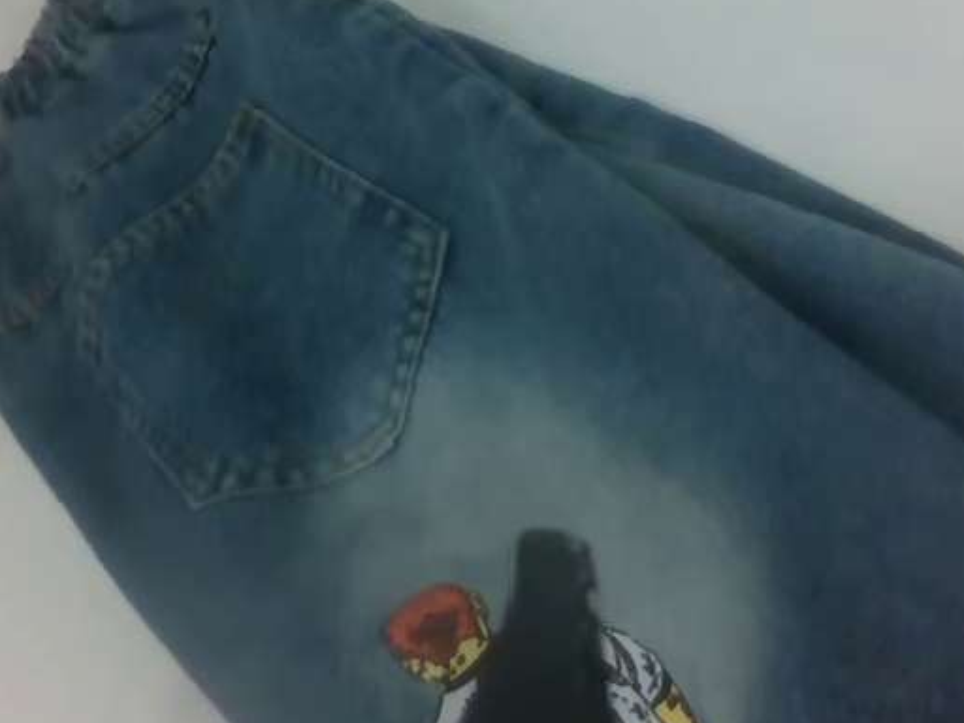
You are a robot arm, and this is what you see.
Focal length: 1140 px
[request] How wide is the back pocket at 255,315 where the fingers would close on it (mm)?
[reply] 103mm
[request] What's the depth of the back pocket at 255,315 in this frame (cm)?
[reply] 34.0cm
